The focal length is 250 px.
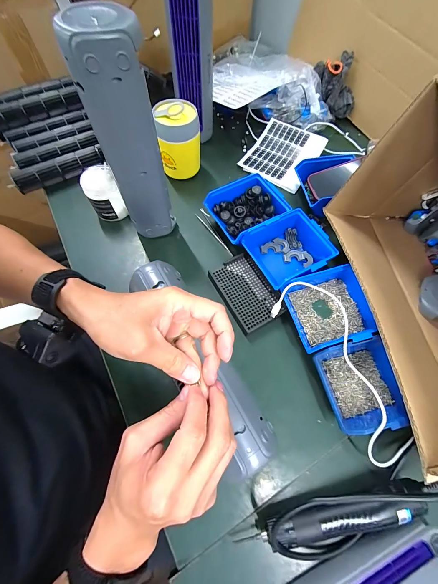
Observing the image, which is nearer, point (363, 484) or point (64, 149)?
point (363, 484)

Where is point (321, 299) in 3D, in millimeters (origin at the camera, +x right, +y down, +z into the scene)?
(181, 11, 437)

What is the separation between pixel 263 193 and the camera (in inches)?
19.54

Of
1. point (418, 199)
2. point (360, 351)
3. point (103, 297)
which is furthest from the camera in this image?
point (418, 199)

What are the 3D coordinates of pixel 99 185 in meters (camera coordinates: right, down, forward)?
(-0.229, -0.205, 0.471)

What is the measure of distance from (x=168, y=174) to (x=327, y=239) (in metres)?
0.381

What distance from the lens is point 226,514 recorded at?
0.339 metres

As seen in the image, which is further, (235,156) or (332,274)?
(235,156)

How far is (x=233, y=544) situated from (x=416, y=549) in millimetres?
219

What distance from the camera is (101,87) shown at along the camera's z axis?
0.269m

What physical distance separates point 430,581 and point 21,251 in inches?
23.73

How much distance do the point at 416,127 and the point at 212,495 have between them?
487mm

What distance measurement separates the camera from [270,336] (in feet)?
1.413

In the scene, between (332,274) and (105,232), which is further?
(105,232)

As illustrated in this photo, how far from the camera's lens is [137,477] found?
0.199 metres

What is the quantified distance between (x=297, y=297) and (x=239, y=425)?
231mm

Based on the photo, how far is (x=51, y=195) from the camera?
0.544 meters

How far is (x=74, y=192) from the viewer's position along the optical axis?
53.7 centimetres

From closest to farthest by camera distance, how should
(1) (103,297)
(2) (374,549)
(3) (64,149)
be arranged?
(1) (103,297)
(2) (374,549)
(3) (64,149)

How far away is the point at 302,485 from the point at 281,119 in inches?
31.48

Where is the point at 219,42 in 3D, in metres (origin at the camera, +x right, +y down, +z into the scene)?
(0.002, -0.803, 0.764)

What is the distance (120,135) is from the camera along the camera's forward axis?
33.5cm

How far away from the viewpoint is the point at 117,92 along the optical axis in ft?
0.914
